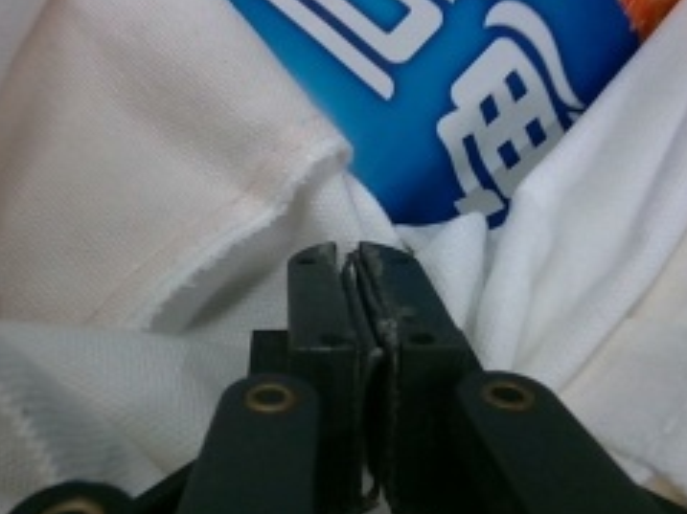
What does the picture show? A black gripper with its jaws together is over rumpled white cloth, with a blue item bearing white lettering partly in view.
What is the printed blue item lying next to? It is next to folds of white cloth, which partly cover it.
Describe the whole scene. Black gripper jaws reach in from the bottom of the view, over folds of white fabric. Behind them, a blue item with large white characters is partly hidden by the fabric, and a bit of orange shows in the top right corner.
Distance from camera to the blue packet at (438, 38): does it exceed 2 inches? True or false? True
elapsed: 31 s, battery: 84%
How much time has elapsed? 31 seconds
